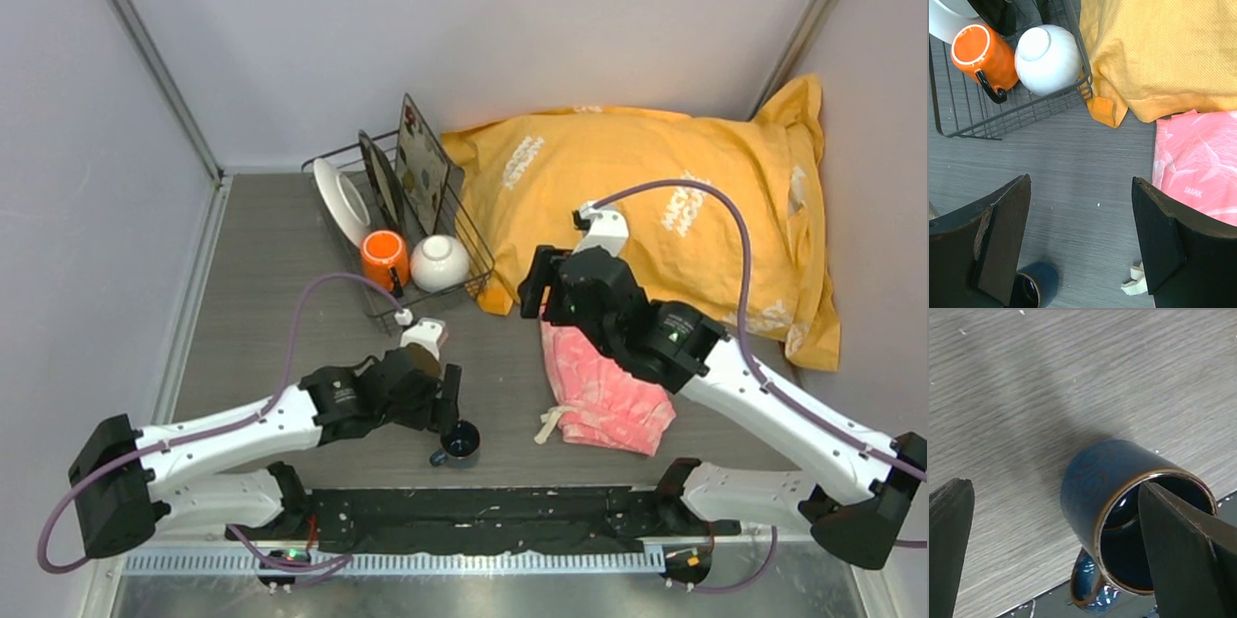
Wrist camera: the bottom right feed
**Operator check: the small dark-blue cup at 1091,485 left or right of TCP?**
right

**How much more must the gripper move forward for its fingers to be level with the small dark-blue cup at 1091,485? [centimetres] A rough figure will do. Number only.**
2

